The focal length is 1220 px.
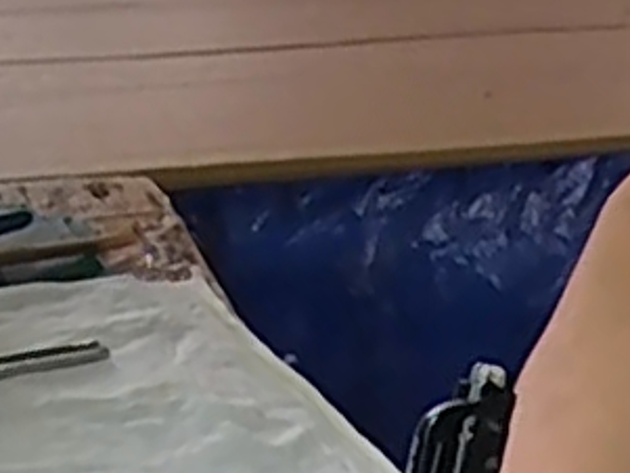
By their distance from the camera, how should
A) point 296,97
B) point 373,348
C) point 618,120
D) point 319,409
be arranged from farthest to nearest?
point 618,120, point 296,97, point 373,348, point 319,409

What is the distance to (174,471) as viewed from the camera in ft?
1.279

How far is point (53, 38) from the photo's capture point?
102.4cm

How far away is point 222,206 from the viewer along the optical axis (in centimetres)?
70.2

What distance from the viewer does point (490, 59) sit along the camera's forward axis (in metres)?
1.022

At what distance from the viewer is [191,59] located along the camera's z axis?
3.137ft

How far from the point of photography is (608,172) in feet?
2.618

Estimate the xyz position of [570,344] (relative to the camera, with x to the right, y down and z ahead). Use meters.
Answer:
(0.072, 0.031, 0.353)

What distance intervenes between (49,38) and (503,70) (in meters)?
0.381

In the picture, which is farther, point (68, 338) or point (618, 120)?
point (618, 120)

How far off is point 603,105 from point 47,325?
67.1cm

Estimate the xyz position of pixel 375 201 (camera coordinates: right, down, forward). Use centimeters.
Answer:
(3.6, -2.1, 73.4)

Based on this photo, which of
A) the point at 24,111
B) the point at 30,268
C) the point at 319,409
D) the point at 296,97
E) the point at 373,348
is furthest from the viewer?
the point at 296,97

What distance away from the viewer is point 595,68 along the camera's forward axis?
104.8cm

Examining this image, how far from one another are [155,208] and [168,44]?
40.9cm

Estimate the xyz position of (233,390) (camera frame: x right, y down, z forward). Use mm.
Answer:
(-30, 56, 440)

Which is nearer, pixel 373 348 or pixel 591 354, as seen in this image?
pixel 591 354

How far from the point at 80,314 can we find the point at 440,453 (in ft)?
0.971

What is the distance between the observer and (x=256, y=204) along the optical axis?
710 mm

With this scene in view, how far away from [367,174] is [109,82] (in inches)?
10.31

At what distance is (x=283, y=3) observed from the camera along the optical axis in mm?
1207

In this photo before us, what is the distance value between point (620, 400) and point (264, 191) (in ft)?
1.330

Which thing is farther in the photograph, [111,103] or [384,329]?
[111,103]
